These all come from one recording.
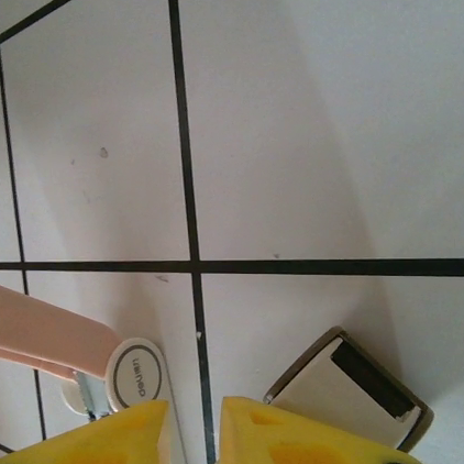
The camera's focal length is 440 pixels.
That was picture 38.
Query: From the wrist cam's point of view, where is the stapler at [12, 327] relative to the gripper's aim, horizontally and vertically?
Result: 47 millimeters left, then 7 millimeters up.
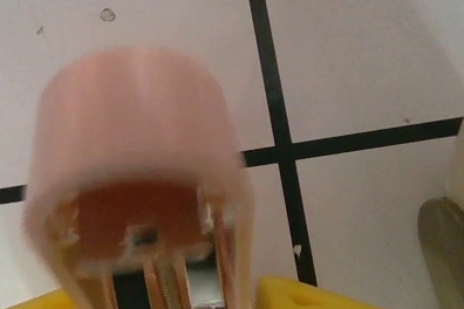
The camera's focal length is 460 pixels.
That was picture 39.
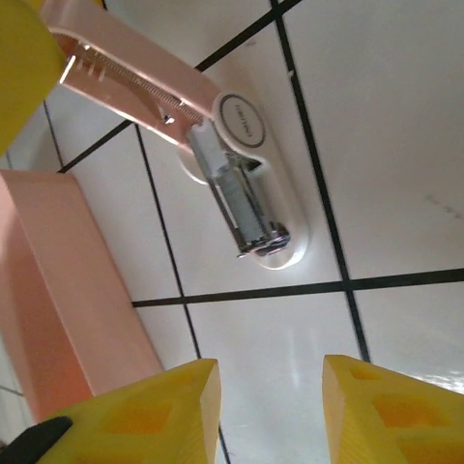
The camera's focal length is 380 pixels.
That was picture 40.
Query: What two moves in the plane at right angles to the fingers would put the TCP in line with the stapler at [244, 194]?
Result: 9 millimeters left, then 25 millimeters up.
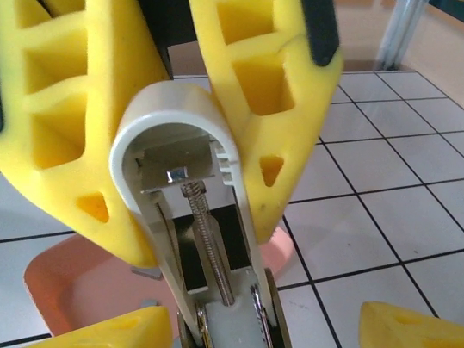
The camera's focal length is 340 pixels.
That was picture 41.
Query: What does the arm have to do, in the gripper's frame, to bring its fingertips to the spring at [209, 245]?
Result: 11 millimeters left, then 34 millimeters up, then 13 millimeters back.
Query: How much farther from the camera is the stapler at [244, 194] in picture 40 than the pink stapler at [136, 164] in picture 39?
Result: 84 millimeters.
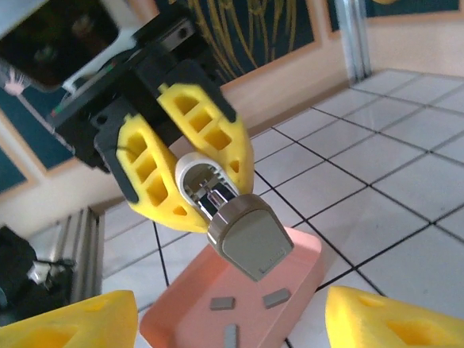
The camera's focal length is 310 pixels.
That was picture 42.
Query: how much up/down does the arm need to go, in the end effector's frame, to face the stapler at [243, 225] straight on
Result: 9 millimeters up.
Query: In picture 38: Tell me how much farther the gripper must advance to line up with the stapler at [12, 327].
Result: 25 millimeters.
